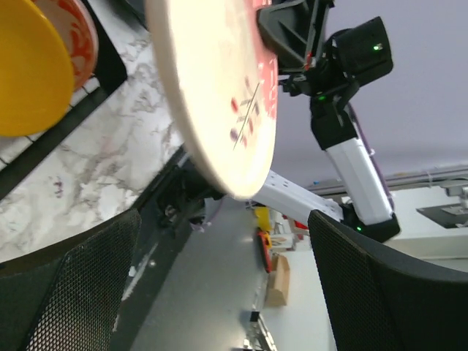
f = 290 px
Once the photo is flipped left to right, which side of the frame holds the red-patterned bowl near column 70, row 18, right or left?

right

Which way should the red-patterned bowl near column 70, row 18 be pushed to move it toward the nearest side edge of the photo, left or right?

left

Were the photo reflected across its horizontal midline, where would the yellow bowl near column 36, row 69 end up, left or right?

left

